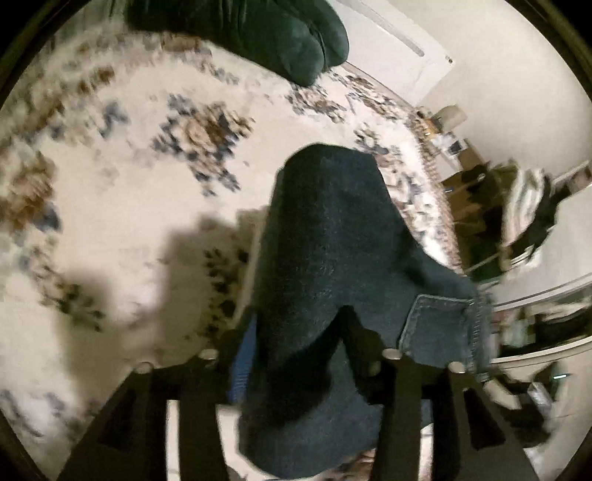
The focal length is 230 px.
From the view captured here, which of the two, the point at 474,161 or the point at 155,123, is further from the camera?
the point at 474,161

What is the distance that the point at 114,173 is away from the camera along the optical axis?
10.92 inches

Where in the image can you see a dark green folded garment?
[281, 33]

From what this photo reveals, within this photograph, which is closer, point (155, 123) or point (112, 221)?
point (112, 221)

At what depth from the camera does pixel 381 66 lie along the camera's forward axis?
88.2cm

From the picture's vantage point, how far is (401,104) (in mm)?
1049

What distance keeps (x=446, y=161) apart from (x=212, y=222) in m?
1.450

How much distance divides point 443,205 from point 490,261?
3.435ft

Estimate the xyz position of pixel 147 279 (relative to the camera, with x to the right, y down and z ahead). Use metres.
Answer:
(-0.216, 0.039, 0.270)

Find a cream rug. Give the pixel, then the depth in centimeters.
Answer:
(110, 177), 27.2 centimeters

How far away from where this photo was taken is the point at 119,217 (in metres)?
0.269

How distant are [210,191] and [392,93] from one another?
1261 mm

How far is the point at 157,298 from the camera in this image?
27.0 cm

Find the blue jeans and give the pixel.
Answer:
(333,236)

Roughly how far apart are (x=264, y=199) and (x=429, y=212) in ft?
1.879

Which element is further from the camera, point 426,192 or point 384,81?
point 384,81

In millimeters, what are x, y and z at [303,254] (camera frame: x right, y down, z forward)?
(3, 1, 142)

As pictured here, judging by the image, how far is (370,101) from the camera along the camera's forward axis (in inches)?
32.17

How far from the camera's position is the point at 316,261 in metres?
0.140

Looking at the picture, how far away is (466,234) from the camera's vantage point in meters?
1.680

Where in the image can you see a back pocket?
(437,326)
